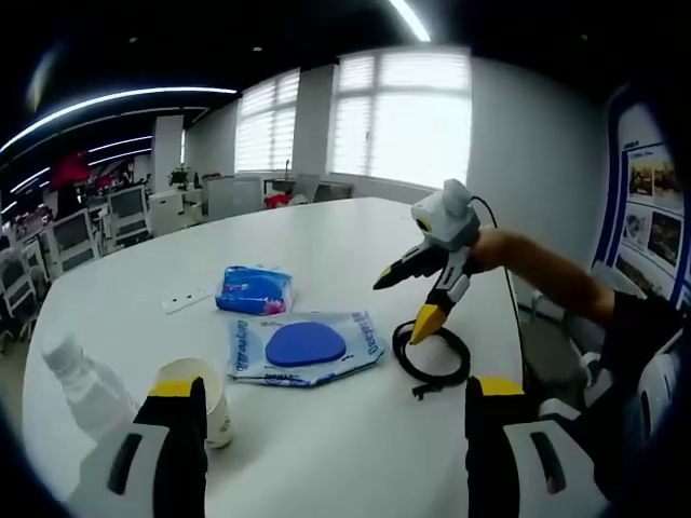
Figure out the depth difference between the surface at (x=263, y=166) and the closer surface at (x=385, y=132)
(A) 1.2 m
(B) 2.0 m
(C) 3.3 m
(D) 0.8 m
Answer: A
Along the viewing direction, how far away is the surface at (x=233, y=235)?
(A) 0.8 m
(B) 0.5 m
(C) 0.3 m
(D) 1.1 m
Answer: A
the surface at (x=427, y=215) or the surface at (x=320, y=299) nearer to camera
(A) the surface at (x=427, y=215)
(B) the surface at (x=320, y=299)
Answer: A
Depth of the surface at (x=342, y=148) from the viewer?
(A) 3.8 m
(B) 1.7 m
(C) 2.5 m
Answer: C
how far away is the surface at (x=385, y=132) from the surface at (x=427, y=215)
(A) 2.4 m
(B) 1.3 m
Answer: A
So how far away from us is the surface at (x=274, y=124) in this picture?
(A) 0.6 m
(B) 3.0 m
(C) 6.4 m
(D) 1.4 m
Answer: B
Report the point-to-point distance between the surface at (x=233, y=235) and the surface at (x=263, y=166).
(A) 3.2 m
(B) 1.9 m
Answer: A
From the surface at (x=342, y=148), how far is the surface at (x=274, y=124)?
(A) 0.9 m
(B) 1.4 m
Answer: B
